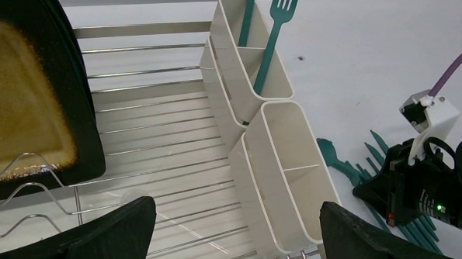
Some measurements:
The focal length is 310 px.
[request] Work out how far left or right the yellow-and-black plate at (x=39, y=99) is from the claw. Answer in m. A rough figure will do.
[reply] 0.16 m left, roughly.
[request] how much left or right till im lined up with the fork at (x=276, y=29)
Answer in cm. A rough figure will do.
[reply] 3 cm right or so.
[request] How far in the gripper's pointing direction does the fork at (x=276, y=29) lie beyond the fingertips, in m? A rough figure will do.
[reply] The fork at (x=276, y=29): 0.21 m.
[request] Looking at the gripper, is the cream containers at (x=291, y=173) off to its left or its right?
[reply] Right, I think.
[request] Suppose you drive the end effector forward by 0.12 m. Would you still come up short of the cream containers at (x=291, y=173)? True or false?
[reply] false
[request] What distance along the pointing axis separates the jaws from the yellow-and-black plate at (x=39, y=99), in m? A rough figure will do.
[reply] That'd be 0.11 m.
